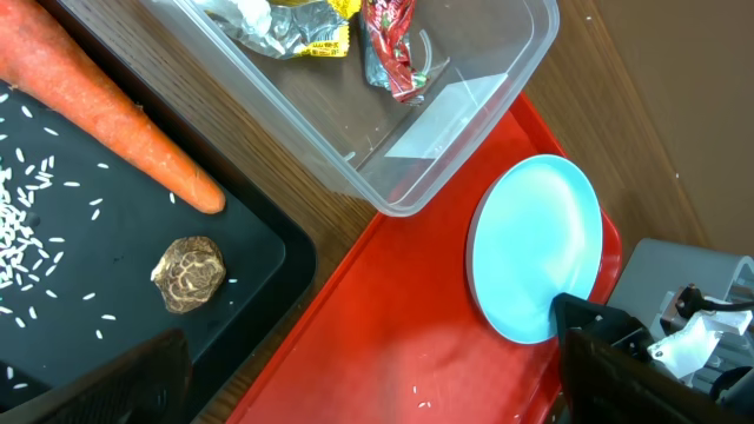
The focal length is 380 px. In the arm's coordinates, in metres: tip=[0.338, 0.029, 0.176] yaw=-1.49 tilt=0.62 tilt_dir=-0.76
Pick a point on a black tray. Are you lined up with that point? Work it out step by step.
Black tray: pixel (113, 246)
Spot straight below the gripper: (248, 248)
Offset right in the image ≈ -0.077 m
Offset up in the image ≈ 0.005 m
Image right, in the arm's axes = (cos(yaw), sin(yaw)) = (cos(-1.49), sin(-1.49)) = (0.081, -0.997)
Image up, in the arm's axes = (-sin(yaw), cos(yaw)) = (0.997, 0.081)
Move = offset right * image right + offset up * image up = -0.077 * (0.081, -0.997) + 0.005 * (0.997, 0.081) = (-0.001, 0.077) m
Goal = tip + move = (0.338, 0.029) + (-0.001, 0.077) = (0.337, 0.106) m
Distance to move = sqrt((-0.001)^2 + 0.077^2) = 0.077 m
Lined up (within 0.02 m)? 0.077 >= 0.02, so no
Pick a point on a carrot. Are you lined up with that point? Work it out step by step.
Carrot: pixel (48, 68)
Spot straight below the gripper: (248, 248)
Offset right in the image ≈ -0.096 m
Offset up in the image ≈ 0.096 m
Image right, in the arm's axes = (cos(yaw), sin(yaw)) = (cos(-1.49), sin(-1.49)) = (0.081, -0.997)
Image up, in the arm's axes = (-sin(yaw), cos(yaw)) = (0.997, 0.081)
Move = offset right * image right + offset up * image up = -0.096 * (0.081, -0.997) + 0.096 * (0.997, 0.081) = (0.088, 0.103) m
Goal = tip + move = (0.338, 0.029) + (0.088, 0.103) = (0.426, 0.132) m
Distance to move = sqrt(0.088^2 + 0.103^2) = 0.135 m
Lined up (within 0.02 m)? 0.135 >= 0.02, so no
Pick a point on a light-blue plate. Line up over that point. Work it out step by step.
Light-blue plate: pixel (535, 233)
Spot straight below the gripper: (248, 248)
Offset right in the image ≈ 0.283 m
Offset up in the image ≈ -0.003 m
Image right, in the arm's axes = (cos(yaw), sin(yaw)) = (cos(-1.49), sin(-1.49)) = (0.081, -0.997)
Image up, in the arm's axes = (-sin(yaw), cos(yaw)) = (0.997, 0.081)
Move = offset right * image right + offset up * image up = 0.283 * (0.081, -0.997) + (-0.003) * (0.997, 0.081) = (0.020, -0.282) m
Goal = tip + move = (0.338, 0.029) + (0.020, -0.282) = (0.358, -0.253) m
Distance to move = sqrt(0.020^2 + (-0.282)^2) = 0.283 m
Already lined up (within 0.02 m)? 0.283 >= 0.02, so no
